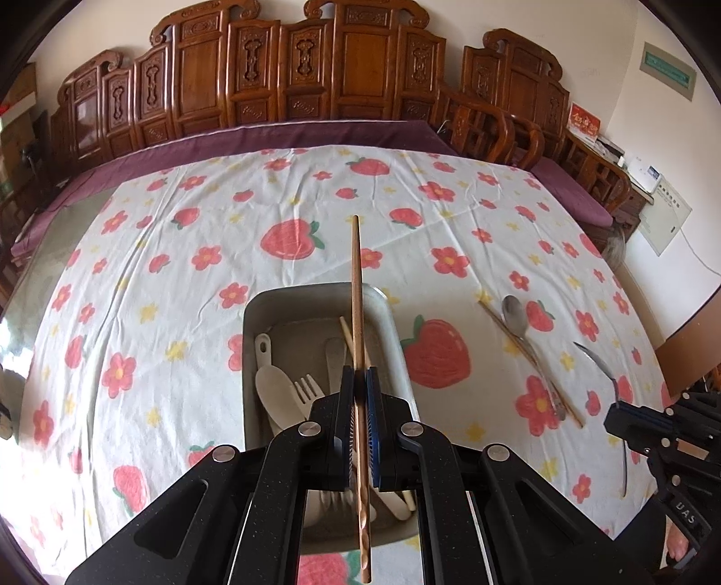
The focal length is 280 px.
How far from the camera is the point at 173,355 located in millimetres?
239

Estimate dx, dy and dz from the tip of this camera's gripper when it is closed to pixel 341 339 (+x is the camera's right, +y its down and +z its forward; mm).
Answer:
(-18, -2, 135)

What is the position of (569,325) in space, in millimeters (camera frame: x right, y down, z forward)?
(298, 27, 312)

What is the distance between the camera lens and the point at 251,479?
0.217ft

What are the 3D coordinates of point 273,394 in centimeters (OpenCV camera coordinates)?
(-7.0, 7.2, 21.0)

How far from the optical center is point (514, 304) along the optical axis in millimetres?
302

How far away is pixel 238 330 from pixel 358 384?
0.192m

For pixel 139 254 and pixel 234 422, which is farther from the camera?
pixel 139 254

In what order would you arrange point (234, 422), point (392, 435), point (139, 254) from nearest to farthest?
point (392, 435)
point (234, 422)
point (139, 254)

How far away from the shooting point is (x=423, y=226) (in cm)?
38.9

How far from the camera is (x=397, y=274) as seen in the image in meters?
0.329

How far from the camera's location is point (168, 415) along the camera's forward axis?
0.668 ft

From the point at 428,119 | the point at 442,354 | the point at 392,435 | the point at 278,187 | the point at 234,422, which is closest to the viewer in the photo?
the point at 392,435

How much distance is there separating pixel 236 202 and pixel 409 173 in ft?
1.060

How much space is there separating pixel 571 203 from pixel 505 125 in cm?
44.3

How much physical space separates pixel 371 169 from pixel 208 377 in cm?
44.4

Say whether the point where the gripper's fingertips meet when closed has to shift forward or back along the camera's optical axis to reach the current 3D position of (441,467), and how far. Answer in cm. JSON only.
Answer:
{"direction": "back", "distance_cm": 6.7}

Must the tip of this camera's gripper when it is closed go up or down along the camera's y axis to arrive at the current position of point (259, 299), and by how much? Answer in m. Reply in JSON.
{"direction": "up", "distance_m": 0.041}

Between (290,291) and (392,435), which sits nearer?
(392,435)

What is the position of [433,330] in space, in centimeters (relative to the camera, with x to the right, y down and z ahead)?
(7.8, 2.6, 28.8)

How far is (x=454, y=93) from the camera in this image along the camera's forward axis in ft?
2.618

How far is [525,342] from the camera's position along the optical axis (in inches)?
11.33

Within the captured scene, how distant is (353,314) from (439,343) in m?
0.161

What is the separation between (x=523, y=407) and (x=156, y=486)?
0.372 m

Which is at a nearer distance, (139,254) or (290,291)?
(290,291)

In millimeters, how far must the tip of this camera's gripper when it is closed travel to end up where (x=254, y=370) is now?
130

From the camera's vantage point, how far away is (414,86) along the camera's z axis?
0.900m
